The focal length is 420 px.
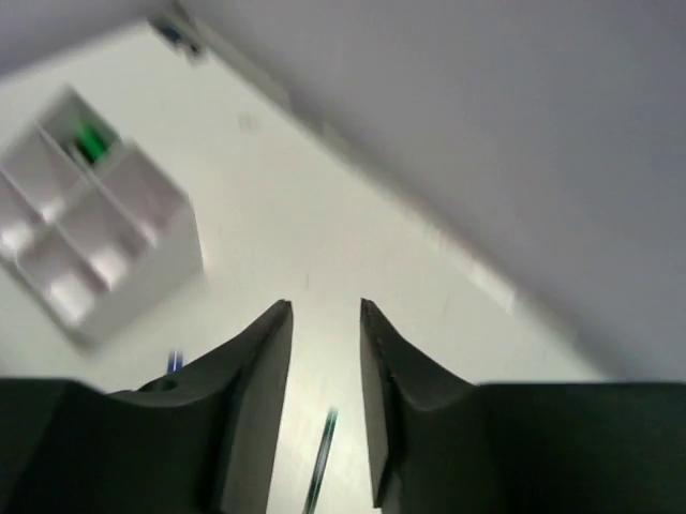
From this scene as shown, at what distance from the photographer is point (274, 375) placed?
0.390ft

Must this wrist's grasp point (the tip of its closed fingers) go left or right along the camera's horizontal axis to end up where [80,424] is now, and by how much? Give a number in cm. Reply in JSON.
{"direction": "left", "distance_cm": 1.8}

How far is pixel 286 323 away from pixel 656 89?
34.7cm

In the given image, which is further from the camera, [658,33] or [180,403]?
[658,33]

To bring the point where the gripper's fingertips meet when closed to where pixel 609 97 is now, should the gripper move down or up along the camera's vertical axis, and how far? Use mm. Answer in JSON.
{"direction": "up", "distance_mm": 153}

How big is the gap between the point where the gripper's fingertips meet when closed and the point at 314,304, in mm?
350

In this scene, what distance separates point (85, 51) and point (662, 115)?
2.427 feet

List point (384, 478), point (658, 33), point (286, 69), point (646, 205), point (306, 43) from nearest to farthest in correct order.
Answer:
point (384, 478)
point (658, 33)
point (646, 205)
point (306, 43)
point (286, 69)

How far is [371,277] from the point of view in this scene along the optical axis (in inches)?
20.69

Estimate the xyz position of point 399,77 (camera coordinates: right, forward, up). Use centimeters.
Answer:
(6.5, 48.3, 21.5)

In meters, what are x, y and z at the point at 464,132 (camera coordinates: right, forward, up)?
(0.135, 0.465, 0.146)

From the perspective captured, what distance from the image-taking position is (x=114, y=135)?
0.415 metres

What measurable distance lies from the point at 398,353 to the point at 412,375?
14 mm

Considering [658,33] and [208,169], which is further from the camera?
[208,169]

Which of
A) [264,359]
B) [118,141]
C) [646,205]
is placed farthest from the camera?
[118,141]

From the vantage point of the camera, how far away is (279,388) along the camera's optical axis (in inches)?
5.04

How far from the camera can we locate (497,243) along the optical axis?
1.750ft

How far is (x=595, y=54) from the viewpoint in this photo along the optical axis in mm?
331

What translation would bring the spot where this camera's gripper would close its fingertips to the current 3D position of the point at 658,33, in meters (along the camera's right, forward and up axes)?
(0.231, 0.147, 0.181)

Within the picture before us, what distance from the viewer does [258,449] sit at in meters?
0.098

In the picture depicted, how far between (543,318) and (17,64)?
836 millimetres

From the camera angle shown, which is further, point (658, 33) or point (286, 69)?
point (286, 69)

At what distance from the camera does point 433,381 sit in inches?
3.14

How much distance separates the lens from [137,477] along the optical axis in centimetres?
4.8

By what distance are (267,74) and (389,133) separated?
25.4 cm

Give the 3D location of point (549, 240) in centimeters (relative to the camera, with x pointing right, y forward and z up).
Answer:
(23.4, 47.4, 2.6)

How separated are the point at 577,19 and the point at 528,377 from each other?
0.371 meters
